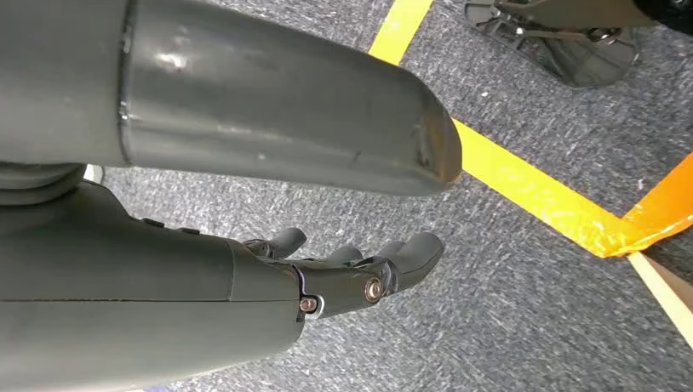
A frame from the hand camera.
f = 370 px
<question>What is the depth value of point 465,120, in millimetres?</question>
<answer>427mm</answer>
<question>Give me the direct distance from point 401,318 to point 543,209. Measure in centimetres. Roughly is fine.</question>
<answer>23cm</answer>
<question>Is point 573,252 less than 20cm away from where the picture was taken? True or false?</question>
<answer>false</answer>
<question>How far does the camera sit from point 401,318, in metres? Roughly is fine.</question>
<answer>0.49m</answer>
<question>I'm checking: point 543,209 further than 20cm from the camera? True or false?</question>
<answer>true</answer>
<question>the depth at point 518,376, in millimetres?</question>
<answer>428mm</answer>
